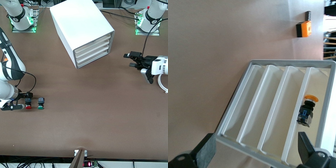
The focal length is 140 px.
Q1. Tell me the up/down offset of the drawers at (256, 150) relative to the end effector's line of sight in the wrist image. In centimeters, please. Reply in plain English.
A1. The drawers at (256, 150) is 12.0 centimetres down.

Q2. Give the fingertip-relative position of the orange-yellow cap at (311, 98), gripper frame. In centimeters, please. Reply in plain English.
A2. 13.0 centimetres right, 0.2 centimetres up and 20.9 centimetres forward to reach the orange-yellow cap at (311, 98).

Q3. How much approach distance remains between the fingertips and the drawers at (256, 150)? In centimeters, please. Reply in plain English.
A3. Around 17.1 centimetres forward.

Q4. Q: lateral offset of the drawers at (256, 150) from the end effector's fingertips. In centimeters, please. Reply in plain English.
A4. 1.5 centimetres left.

